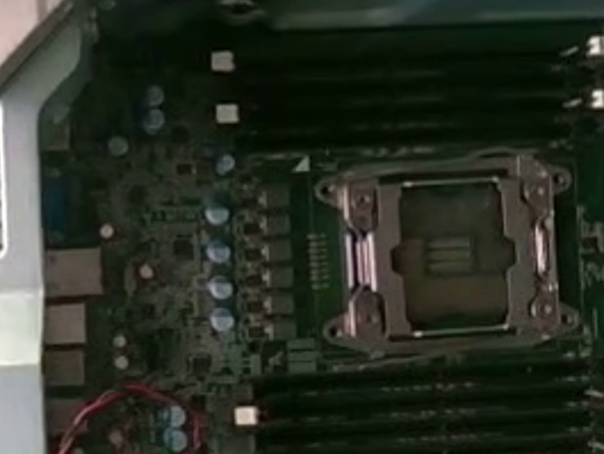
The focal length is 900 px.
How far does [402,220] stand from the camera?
0.365 m

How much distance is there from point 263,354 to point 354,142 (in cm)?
9.1

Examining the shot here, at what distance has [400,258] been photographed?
1.196ft

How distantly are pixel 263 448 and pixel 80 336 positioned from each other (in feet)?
0.280

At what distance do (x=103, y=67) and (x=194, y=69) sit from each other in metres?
0.036

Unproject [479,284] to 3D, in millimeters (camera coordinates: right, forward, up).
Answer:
(69, 370, -23)

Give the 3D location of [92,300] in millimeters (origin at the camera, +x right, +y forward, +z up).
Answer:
(-81, 343, -28)

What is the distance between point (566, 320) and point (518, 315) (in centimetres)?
2.3

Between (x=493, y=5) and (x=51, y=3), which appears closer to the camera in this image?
(x=51, y=3)

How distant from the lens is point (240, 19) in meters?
0.341

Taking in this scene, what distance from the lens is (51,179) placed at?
33.9 cm

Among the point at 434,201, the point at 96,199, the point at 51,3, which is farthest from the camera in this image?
the point at 434,201

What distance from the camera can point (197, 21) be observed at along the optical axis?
332 mm

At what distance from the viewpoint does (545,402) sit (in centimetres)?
37.3

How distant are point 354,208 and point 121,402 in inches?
4.64

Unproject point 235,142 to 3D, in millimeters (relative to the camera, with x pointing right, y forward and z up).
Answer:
(-26, 355, 33)

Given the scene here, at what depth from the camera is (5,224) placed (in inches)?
8.28

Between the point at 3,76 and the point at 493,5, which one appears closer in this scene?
the point at 3,76

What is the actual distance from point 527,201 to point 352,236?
2.79 inches

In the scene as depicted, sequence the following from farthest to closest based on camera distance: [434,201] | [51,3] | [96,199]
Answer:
[434,201] → [96,199] → [51,3]

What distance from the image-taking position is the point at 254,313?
35.5 cm

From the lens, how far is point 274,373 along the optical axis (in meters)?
0.356

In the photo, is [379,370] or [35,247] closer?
[35,247]
